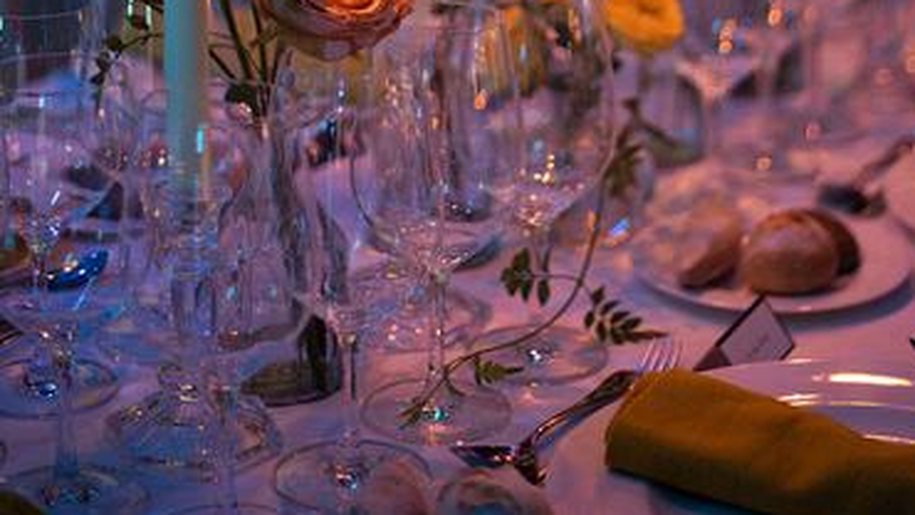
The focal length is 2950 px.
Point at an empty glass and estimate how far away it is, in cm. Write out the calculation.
Pixel: (441, 189)
Endpoints: (431, 441), (446, 6)
Size in pixels = √((446 - 431)² + (441 - 6)²) = 435 px
Real size ≈ 18.9 cm
Distance from the camera = focal length × real size / size in pixels = 2950 × 18.9 / 435 = 128.2 cm
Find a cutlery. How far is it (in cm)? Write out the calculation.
Pixel: (570, 417)
Endpoints: (471, 466), (678, 347)
Size in pixels = √((678 - 471)² + (466 - 347)²) = 239 px
Real size ≈ 10.4 cm
Distance from the camera = focal length × real size / size in pixels = 2950 × 10.4 / 239 = 128.4 cm
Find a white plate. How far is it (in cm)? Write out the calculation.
Pixel: (829, 300)
Endpoints: (644, 281), (908, 273)
Size in pixels = √((908 - 644)² + (281 - 273)²) = 264 px
Real size ≈ 12.9 cm
Distance from the camera = focal length × real size / size in pixels = 2950 × 12.9 / 264 = 144.1 cm
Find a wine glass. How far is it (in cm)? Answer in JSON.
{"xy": [231, 355], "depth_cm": 118.7}
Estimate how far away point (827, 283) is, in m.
1.423
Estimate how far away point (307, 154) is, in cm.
120.4
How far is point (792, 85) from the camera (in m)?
1.747
